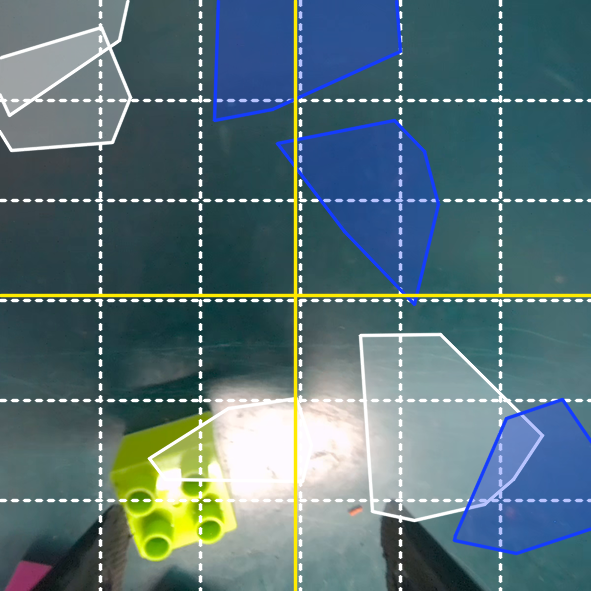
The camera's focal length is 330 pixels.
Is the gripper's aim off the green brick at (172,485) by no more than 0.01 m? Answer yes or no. no
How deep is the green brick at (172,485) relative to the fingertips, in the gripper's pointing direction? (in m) 0.006 m ahead.
